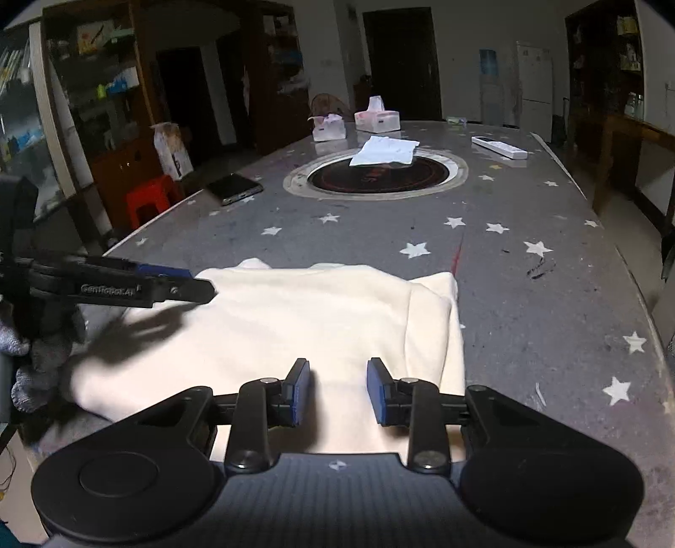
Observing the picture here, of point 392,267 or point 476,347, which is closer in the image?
point 476,347

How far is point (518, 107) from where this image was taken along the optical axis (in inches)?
124.25

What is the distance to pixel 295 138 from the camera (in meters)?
3.668

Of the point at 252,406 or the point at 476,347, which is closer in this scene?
the point at 252,406

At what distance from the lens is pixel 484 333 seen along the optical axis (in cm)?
19.0

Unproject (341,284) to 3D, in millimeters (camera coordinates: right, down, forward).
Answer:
(3, -5, 205)

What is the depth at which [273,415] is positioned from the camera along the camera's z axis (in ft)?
0.292

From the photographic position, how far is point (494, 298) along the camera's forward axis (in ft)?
0.699

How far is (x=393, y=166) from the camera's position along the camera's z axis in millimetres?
511

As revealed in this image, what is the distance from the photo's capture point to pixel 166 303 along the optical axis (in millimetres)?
230

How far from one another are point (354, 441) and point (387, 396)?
0.039m

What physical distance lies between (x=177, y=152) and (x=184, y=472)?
240.2 cm

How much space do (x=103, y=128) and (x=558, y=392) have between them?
2624 mm

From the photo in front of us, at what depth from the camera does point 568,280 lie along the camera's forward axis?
0.703ft

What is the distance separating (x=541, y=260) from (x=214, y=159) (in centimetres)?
484.5

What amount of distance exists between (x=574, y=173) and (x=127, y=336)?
3489 mm

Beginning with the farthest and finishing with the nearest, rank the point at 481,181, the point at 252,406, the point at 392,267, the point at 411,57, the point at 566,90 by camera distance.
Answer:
the point at 411,57
the point at 566,90
the point at 481,181
the point at 392,267
the point at 252,406

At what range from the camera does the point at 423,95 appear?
3840 millimetres

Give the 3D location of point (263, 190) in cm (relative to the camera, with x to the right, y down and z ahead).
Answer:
(-12.1, -16.6, 48.5)

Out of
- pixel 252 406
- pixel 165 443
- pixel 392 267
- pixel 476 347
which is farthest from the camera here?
pixel 392 267

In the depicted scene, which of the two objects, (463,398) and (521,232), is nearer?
(463,398)

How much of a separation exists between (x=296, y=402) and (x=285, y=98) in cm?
413.7

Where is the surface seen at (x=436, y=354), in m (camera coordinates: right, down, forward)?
(0.053, 0.033, 0.159)
